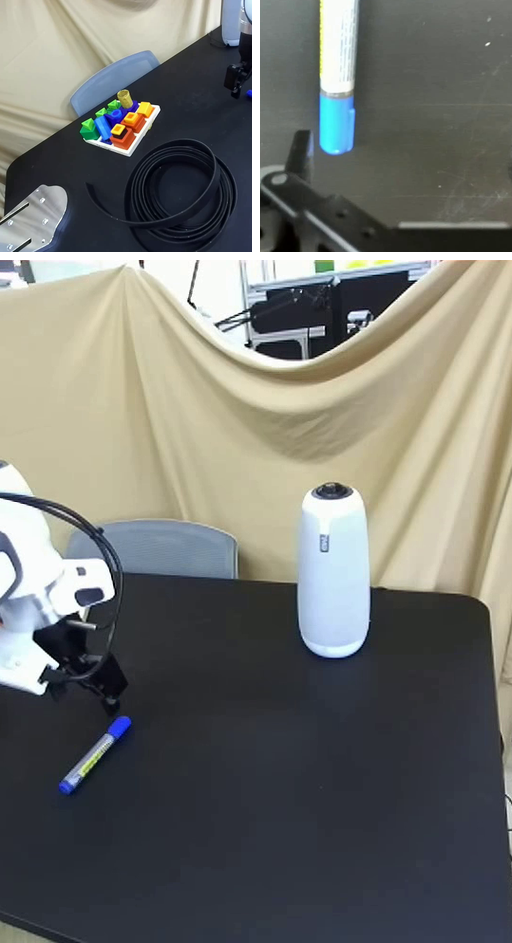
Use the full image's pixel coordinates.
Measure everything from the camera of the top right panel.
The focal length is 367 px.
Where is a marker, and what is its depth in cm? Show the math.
Position in the image: (339, 21)
Endpoints: (319, 38), (357, 38)
Span in the image = 357 - 319 = 38 px
Physical span ≈ 1.9 cm
Distance from the camera = focal length × physical span / span in the image = 367 × 1.9 / 38 = 18.3 cm
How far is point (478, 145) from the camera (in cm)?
22.6
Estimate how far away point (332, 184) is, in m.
0.23
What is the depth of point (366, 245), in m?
0.08
